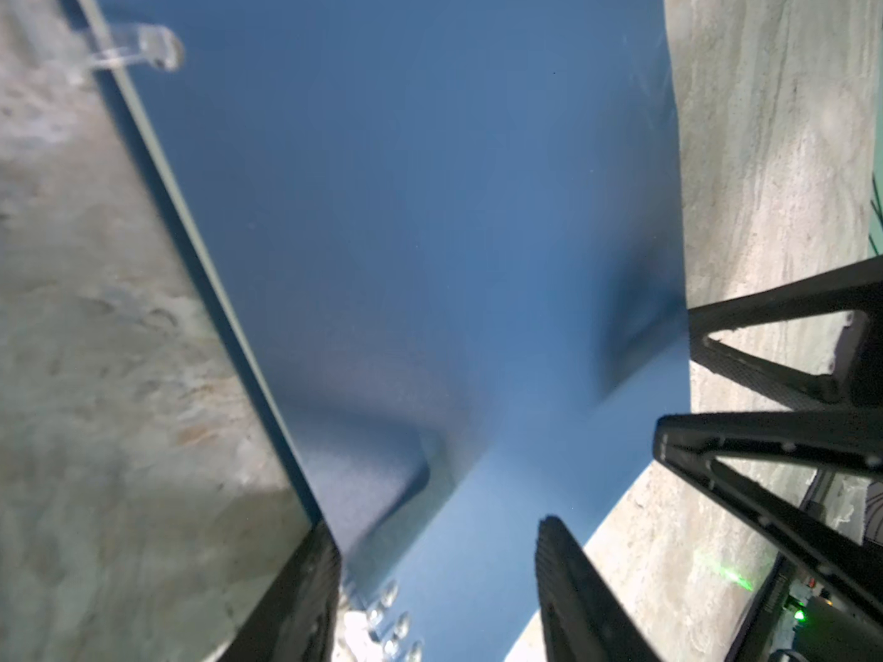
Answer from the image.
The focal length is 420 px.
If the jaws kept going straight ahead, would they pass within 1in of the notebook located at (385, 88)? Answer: no
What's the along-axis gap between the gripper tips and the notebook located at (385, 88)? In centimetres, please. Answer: 3.3cm
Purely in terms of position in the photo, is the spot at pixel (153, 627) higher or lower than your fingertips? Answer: lower
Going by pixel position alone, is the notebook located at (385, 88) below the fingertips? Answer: no
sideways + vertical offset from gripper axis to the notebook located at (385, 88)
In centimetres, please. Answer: 1.1cm left, then 8.4cm up
